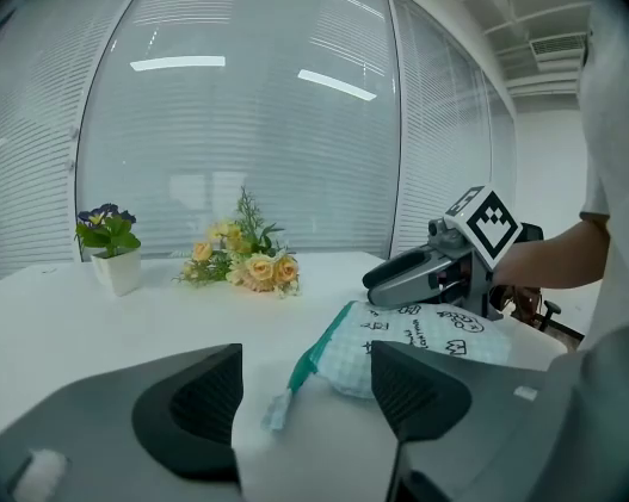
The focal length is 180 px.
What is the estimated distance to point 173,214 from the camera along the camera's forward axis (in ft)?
1.354

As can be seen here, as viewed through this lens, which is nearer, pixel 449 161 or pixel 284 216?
pixel 284 216

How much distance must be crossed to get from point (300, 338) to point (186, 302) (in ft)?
0.590

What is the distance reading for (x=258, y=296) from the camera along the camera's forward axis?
0.272m

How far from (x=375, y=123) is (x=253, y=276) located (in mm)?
669

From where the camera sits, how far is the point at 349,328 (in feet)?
0.580

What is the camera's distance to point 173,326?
174mm

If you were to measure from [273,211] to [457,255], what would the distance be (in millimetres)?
467

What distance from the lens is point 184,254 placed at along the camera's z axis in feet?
1.428

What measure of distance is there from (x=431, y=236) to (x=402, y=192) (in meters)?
0.524

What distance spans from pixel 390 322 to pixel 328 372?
82 millimetres

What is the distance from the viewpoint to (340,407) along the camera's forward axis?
0.108 meters

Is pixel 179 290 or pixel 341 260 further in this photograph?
pixel 341 260

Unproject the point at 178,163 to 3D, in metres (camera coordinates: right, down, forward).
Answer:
(-0.360, -0.235, 0.386)

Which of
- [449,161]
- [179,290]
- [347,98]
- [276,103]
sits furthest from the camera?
[449,161]

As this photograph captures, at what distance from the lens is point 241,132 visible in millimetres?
430

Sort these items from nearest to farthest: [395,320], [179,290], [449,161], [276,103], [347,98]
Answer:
1. [395,320]
2. [179,290]
3. [276,103]
4. [347,98]
5. [449,161]

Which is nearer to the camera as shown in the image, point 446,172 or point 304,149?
point 304,149

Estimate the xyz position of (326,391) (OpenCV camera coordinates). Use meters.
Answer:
(0.010, 0.113, 0.122)

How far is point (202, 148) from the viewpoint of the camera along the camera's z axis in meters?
0.401

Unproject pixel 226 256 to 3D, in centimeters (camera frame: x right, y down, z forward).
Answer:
(-14.7, 0.9, 28.3)

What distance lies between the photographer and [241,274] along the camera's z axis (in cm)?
29.0

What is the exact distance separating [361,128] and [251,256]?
58.0cm
